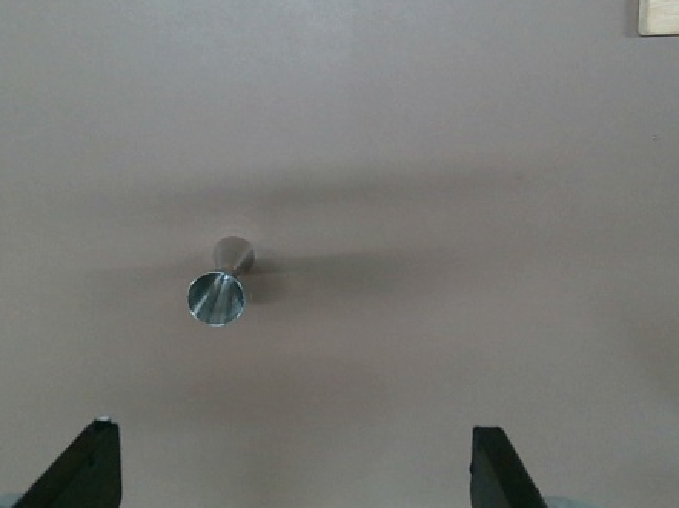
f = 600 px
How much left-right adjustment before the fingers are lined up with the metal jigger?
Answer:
89 millimetres left, approximately.
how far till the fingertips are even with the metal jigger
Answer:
326 millimetres along the approach axis.
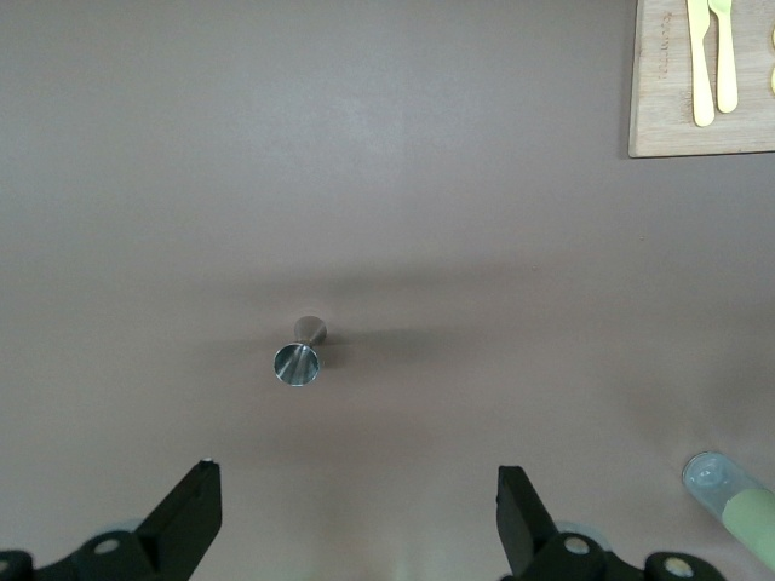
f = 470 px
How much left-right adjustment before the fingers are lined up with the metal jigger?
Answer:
89 millimetres left, approximately.
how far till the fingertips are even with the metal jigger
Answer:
327 millimetres along the approach axis.
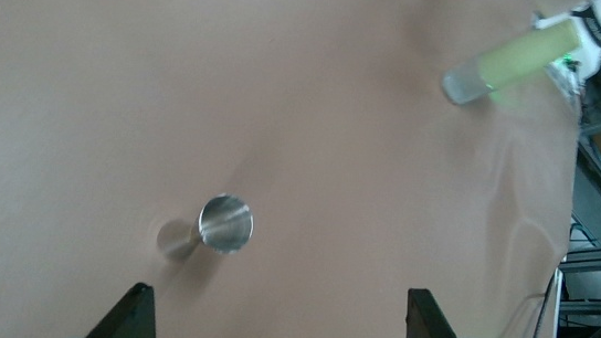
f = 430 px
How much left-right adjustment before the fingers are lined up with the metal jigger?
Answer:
56 millimetres left, approximately.
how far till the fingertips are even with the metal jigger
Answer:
196 millimetres along the approach axis.
